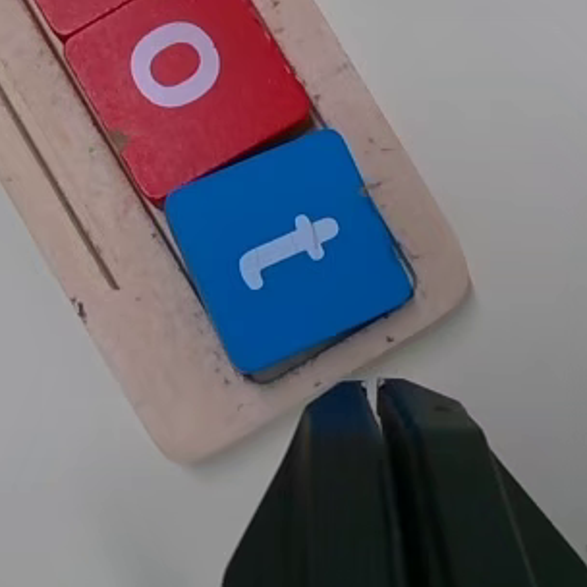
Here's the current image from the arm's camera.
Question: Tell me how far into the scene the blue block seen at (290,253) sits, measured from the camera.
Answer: Depth: 12.2 cm.

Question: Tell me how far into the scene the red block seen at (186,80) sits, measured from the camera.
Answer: Depth: 12.9 cm.

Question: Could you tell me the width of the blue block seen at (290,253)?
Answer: About 3.1 cm across.

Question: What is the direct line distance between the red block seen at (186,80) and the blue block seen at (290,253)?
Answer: Straight line: 3.6 cm.

